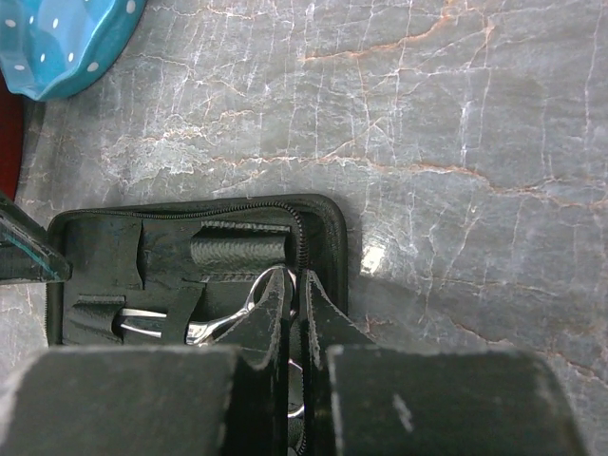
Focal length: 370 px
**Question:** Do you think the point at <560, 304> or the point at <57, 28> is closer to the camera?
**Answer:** Should be the point at <560, 304>.

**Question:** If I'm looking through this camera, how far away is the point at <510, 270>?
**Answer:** I'd say 12.5 cm.

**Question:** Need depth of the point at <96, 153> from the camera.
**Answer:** 26.4 cm or so.

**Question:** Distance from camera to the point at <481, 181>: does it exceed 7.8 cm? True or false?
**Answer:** true

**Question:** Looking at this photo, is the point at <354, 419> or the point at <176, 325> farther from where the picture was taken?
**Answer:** the point at <176, 325>

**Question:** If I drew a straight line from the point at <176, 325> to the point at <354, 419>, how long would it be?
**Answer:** Roughly 17.5 cm in a straight line.

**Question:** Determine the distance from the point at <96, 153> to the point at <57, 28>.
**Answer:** Roughly 11.9 cm in a straight line.

